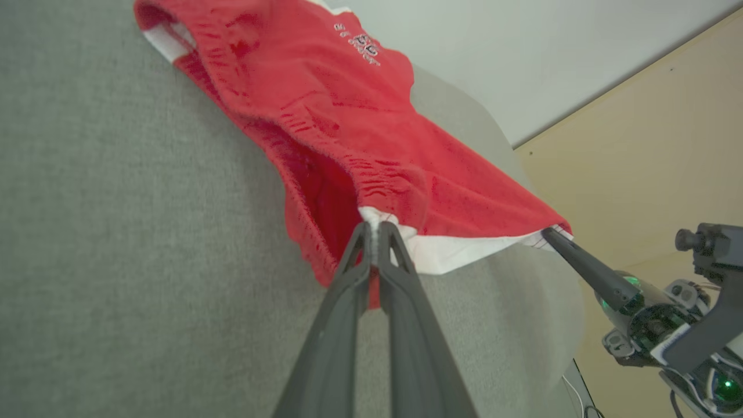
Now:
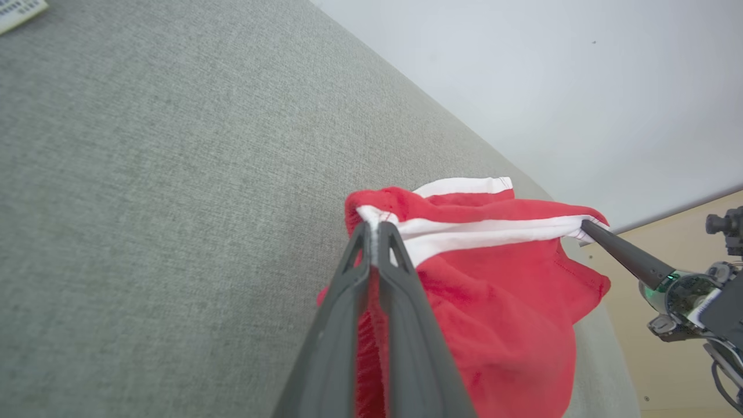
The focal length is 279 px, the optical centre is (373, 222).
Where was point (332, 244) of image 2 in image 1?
[102, 270]
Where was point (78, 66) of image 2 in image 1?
out of view
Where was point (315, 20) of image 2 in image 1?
out of view
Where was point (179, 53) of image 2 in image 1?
out of view
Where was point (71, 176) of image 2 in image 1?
out of view
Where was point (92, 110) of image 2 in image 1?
out of view
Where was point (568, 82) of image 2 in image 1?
out of view
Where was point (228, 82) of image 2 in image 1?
out of view
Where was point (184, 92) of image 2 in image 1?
out of view
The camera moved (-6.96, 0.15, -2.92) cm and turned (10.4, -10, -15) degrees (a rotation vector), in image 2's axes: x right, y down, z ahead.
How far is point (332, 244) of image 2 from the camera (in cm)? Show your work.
In image 1: (102, 270)
Lens distortion: too large to triangulate
Depth by eye ≈ 14.8 cm
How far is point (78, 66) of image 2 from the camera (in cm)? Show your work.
In image 1: out of view, so can't triangulate
Depth by eye ≈ 10.0 cm
